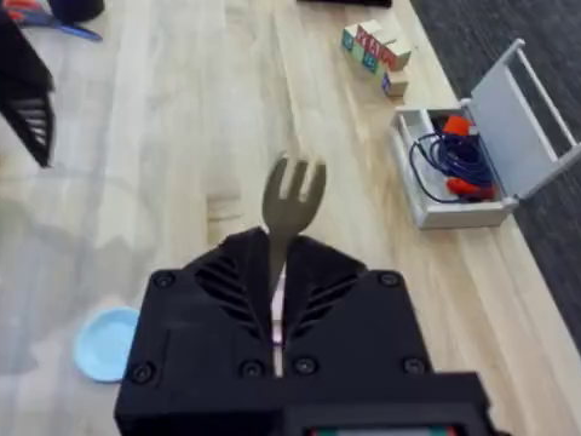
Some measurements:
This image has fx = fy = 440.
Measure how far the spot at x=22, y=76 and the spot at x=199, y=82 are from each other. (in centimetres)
43.9 centimetres

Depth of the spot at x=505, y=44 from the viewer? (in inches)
87.3 inches

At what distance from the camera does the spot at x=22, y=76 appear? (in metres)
0.286 metres

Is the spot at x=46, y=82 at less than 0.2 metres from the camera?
No

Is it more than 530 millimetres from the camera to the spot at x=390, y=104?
Yes

